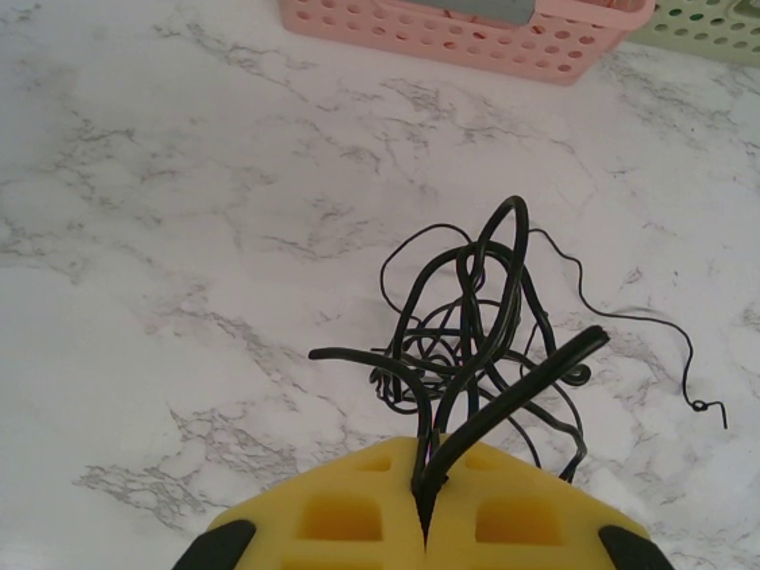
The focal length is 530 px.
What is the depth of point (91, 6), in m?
0.311
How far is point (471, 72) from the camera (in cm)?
34.4
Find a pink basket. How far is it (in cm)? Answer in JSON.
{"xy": [581, 20], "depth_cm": 26.8}
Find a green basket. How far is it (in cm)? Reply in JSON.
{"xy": [703, 18], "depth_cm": 33.3}
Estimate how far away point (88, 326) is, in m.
0.284
